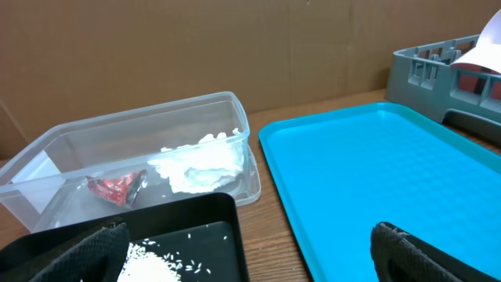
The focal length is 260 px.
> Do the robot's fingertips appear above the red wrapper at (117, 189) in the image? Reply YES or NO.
NO
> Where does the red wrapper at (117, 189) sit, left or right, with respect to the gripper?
left
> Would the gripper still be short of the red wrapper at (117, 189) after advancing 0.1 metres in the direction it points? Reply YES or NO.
YES
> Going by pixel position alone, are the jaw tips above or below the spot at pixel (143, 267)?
above
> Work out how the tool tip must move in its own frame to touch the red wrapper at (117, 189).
left 0.161 metres, down 0.114 metres, forward 0.178 metres
